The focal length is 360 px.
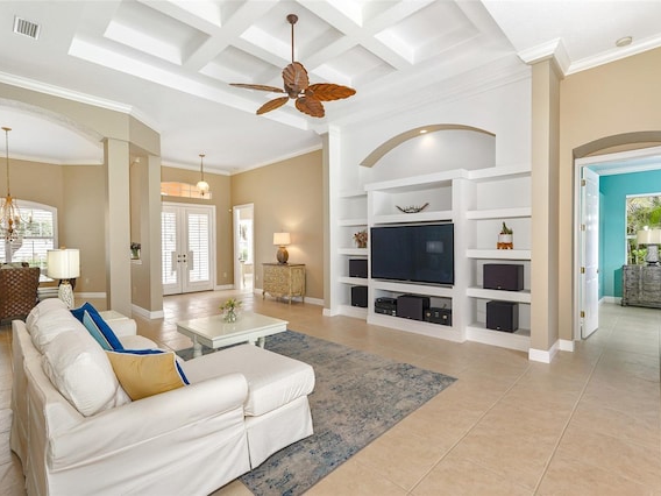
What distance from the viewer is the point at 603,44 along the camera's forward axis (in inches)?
144

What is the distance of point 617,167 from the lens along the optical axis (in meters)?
6.83

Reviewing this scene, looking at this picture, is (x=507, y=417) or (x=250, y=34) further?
(x=250, y=34)

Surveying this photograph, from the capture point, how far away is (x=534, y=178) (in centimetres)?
393

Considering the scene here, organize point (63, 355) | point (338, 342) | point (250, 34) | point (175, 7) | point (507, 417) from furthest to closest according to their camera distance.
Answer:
point (338, 342) → point (250, 34) → point (175, 7) → point (507, 417) → point (63, 355)

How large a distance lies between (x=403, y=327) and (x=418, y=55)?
3576mm

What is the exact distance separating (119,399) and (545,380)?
3.50 meters

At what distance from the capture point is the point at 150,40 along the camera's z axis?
3.91 m

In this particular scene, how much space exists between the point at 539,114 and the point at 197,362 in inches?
163

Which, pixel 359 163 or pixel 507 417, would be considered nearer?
pixel 507 417

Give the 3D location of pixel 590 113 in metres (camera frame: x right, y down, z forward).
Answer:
(2.88, -1.49, 3.99)

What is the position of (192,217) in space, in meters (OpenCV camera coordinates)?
(-3.54, -0.79, 9.15)

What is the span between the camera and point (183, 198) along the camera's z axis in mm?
8966

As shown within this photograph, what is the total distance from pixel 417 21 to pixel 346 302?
168 inches

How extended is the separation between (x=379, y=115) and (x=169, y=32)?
9.88 feet

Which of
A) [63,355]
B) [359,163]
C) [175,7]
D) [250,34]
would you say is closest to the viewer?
[63,355]

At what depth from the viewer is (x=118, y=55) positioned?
401 cm

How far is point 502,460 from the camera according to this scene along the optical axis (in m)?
2.17

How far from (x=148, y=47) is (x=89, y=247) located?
634 cm

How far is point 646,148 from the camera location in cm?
408

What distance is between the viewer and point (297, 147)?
7.46 meters

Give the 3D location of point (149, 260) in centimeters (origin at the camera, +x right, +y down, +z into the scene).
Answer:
(-311, 21, 613)

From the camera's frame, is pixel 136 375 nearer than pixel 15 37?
Yes
